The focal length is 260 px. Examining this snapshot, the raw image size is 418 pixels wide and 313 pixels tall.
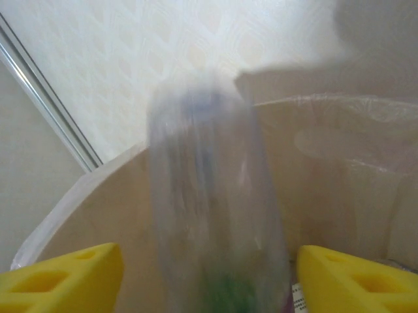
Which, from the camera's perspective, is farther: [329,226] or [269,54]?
[329,226]

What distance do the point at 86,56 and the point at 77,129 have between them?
0.883 ft

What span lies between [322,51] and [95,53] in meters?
0.303

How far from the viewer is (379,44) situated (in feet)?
0.565

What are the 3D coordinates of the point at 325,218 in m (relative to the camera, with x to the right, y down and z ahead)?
(0.117, 0.060, 0.256)

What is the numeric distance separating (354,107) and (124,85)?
306 mm

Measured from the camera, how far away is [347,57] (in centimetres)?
18.8

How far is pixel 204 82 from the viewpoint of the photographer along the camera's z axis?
0.907 ft

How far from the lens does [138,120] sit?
1.361 ft

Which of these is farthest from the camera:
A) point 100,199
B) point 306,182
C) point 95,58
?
point 95,58

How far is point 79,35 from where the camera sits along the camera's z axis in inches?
14.00

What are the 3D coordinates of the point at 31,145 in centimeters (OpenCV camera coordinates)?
(-38.8, -3.0, 55.8)

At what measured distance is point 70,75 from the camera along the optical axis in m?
0.452

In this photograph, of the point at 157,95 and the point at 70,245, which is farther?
the point at 157,95

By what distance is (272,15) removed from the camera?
19.7cm

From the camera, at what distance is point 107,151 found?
0.583m

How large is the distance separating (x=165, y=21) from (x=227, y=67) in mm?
79
